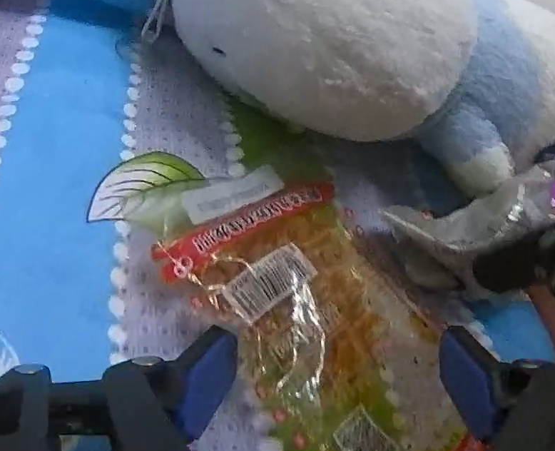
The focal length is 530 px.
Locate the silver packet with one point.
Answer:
[454, 229]

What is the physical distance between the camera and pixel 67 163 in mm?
180

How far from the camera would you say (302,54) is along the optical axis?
0.186 metres

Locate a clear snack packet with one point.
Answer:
(297, 314)

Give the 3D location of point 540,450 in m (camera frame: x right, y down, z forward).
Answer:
(0.037, 0.033, 0.066)

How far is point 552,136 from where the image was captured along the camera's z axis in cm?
22.8

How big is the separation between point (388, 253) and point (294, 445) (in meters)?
0.103

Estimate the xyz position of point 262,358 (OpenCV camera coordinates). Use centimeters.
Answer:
(-0.5, 4.1, 16.1)

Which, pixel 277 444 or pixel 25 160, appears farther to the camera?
pixel 25 160

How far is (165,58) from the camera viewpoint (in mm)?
236

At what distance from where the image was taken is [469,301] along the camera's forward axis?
22.5 cm

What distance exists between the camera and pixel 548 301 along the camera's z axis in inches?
9.38

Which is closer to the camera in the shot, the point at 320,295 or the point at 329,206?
the point at 320,295

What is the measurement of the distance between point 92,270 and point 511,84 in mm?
191

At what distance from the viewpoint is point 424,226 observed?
8.67 inches

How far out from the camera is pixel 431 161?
0.281 metres

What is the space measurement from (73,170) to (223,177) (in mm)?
58

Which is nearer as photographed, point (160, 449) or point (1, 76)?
point (160, 449)

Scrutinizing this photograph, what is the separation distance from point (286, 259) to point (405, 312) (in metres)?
0.058
